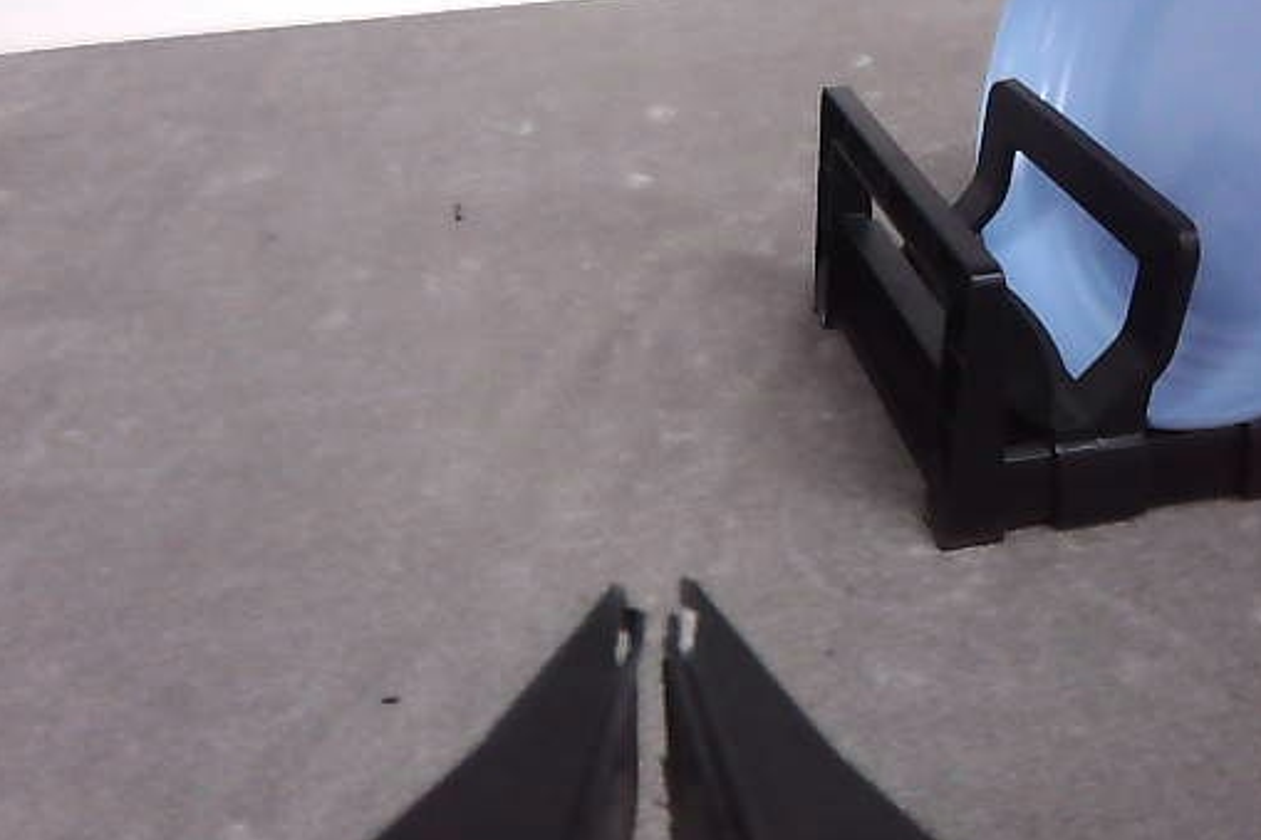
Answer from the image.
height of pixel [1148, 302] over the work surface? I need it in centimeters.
about 5.6 cm

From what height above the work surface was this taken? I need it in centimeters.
about 20.6 cm

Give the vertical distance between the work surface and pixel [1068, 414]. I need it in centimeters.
about 2.6 cm

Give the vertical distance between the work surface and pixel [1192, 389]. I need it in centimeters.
about 3.3 cm

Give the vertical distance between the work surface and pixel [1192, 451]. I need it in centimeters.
about 1.8 cm

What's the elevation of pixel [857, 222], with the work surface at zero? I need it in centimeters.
about 3.9 cm

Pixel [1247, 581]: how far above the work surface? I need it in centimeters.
about 0.0 cm

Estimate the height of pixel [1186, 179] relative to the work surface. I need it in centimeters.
about 5.7 cm

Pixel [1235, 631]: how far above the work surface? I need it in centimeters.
about 0.0 cm

